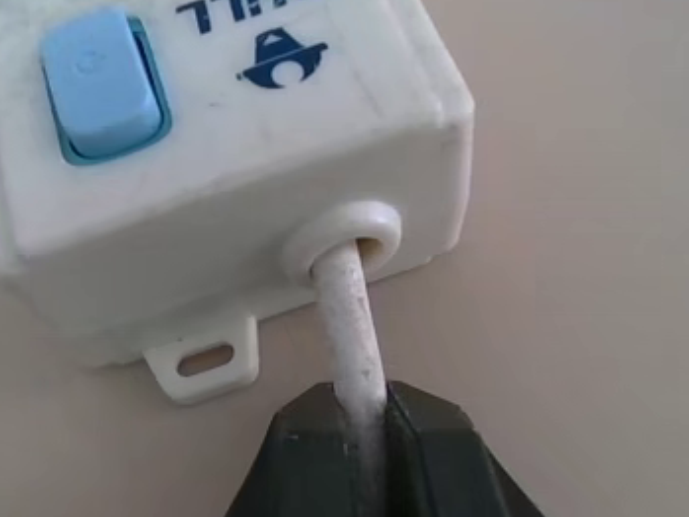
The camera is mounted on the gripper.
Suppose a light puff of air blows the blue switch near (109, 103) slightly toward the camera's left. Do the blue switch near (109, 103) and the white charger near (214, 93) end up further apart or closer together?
further apart

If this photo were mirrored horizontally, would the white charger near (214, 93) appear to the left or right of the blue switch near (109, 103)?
left

